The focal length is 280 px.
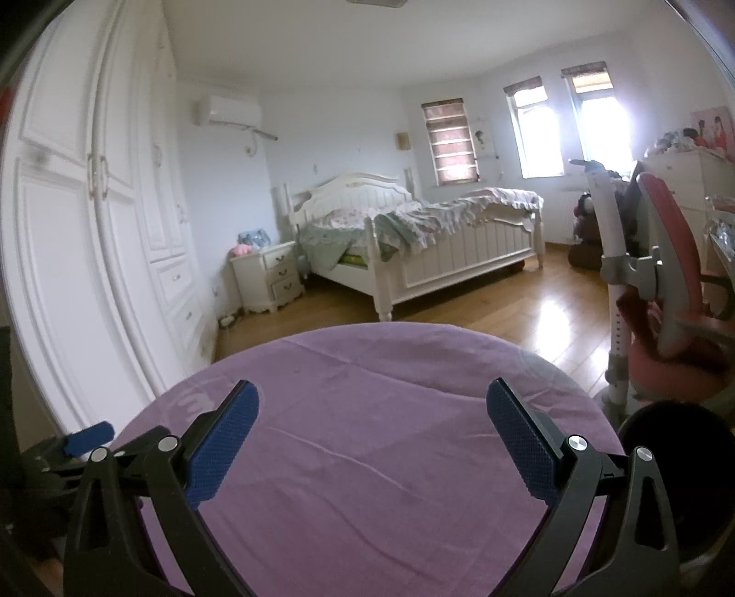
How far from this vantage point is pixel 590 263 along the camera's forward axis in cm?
207.8

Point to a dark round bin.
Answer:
(666, 441)

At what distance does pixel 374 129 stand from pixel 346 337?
4054mm

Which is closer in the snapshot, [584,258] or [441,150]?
[584,258]

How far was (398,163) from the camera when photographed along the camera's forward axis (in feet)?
12.624

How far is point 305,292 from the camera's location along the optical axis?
305.6cm

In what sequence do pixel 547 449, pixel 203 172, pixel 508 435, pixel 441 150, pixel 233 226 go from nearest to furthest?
pixel 547 449, pixel 508 435, pixel 203 172, pixel 233 226, pixel 441 150

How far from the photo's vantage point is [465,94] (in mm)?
3279

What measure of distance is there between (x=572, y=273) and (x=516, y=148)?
2.118 meters

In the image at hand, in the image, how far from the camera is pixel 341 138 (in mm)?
3377

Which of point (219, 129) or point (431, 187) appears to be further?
point (431, 187)

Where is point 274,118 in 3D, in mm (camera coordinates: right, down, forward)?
(-1227, -2425, 2909)

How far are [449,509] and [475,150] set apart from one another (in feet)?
15.008

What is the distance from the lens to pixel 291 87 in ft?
9.265

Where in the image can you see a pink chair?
[666, 285]

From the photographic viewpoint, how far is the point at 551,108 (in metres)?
2.370

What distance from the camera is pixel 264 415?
0.950ft

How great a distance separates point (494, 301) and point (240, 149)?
3.035m

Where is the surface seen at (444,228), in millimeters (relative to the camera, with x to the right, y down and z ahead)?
(494, -519, 1784)
